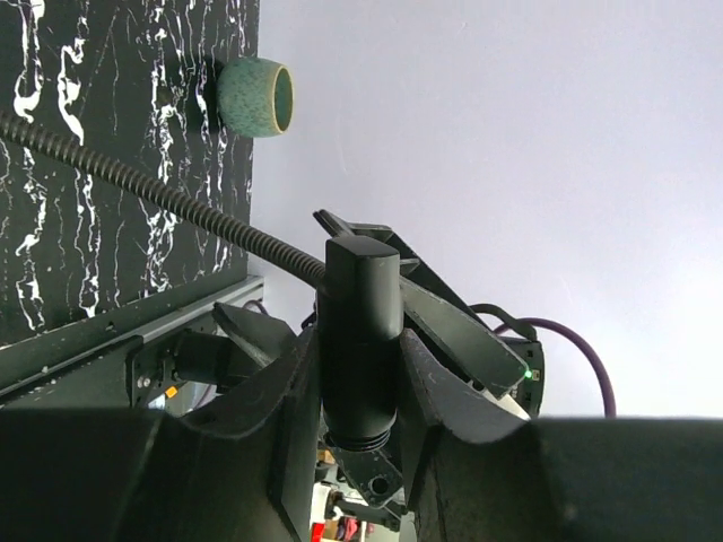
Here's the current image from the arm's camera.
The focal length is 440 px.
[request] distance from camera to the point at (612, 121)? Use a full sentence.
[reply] The range from the camera to the point at (612, 121) is 71.0 centimetres.
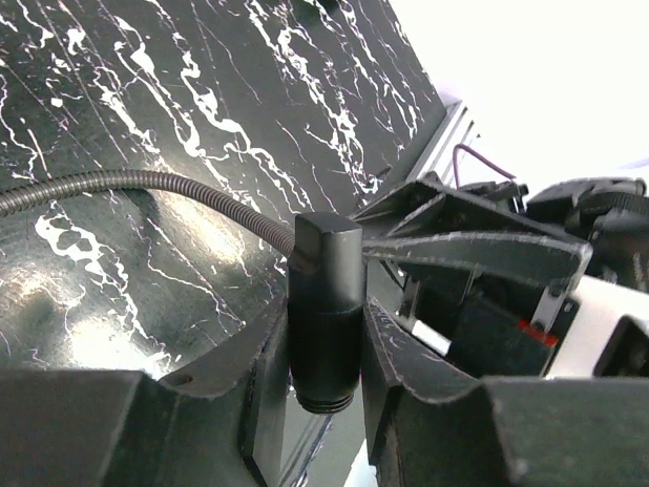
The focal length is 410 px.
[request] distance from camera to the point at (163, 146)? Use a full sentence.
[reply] The range from the camera to the point at (163, 146) is 33.7 centimetres.
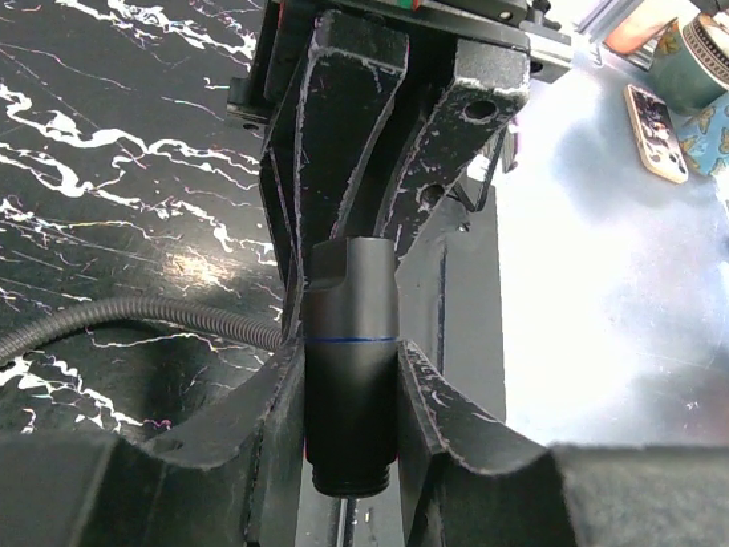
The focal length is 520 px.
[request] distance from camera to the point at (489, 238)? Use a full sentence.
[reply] The range from the camera to the point at (489, 238) is 47.8 centimetres.
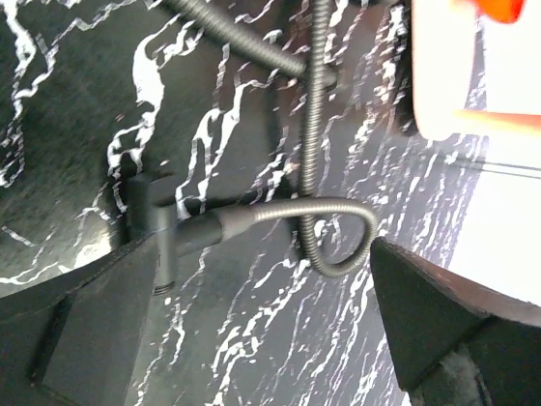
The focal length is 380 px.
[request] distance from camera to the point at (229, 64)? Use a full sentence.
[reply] The range from the camera to the point at (229, 64) is 22.9 centimetres.
